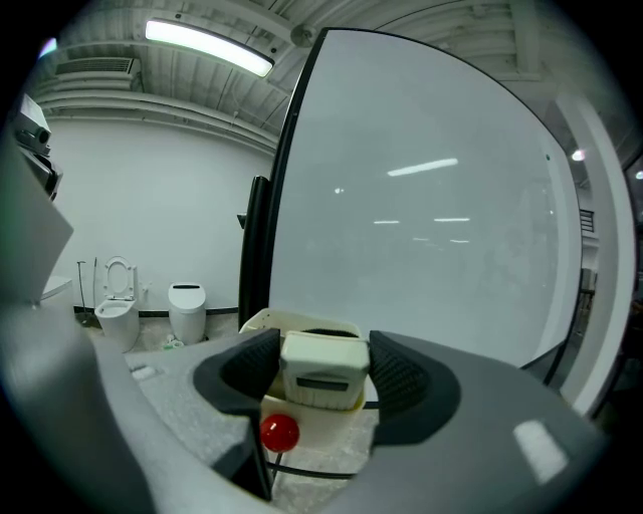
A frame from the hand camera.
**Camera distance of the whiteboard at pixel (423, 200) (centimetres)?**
16.3 cm

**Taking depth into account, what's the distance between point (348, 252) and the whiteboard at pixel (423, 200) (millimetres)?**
117 mm

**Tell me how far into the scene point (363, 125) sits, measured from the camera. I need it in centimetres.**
16.6 cm

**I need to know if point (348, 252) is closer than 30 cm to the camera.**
yes

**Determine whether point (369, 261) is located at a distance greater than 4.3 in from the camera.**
yes

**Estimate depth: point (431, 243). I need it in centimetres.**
16.4 cm

